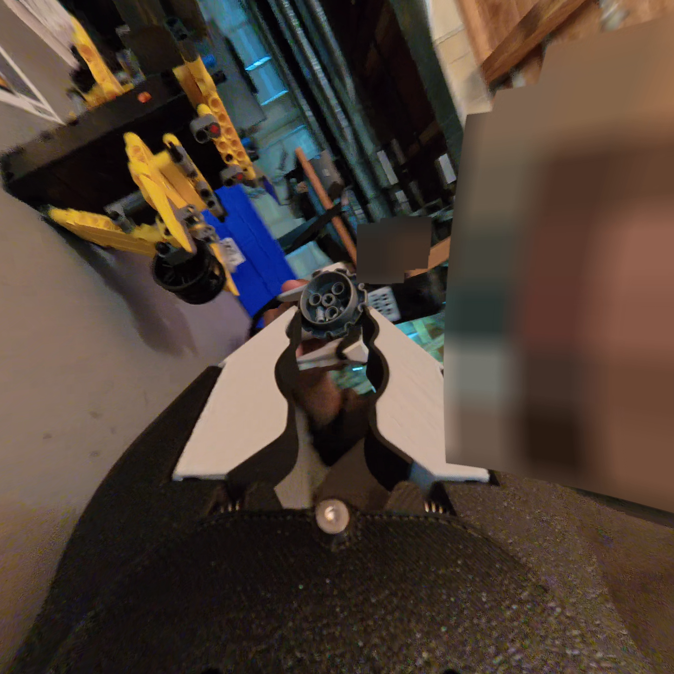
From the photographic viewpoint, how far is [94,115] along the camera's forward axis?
0.498 feet

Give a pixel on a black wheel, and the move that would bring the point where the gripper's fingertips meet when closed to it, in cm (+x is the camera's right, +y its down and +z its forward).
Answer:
(187, 271), offset (-7.7, -1.9, -0.7)

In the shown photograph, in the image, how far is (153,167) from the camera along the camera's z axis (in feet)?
0.475

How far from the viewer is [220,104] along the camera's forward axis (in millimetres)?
163

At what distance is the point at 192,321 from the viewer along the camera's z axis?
26.6cm

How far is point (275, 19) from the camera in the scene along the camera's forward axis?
4649 mm

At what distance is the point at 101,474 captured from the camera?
112 mm

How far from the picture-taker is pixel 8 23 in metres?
0.261

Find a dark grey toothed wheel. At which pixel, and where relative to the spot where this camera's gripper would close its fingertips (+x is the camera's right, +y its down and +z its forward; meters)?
[331, 305], offset (-0.003, -0.001, -0.009)

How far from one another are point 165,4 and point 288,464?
0.713ft

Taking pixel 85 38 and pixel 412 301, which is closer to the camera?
pixel 85 38

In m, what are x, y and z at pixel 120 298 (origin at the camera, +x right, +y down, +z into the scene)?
(-0.142, -0.025, 0.186)

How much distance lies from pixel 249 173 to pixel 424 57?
306.7cm

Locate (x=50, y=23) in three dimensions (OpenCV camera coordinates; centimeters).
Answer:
(-37.9, -41.4, 37.4)

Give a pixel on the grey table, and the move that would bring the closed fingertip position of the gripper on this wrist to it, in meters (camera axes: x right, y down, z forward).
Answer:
(73, 346), offset (-0.124, 0.019, -0.020)

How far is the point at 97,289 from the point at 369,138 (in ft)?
16.916

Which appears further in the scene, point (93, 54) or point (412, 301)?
point (412, 301)

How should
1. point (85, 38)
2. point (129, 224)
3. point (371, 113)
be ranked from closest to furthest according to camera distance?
point (129, 224) → point (85, 38) → point (371, 113)

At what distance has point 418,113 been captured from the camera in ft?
11.511
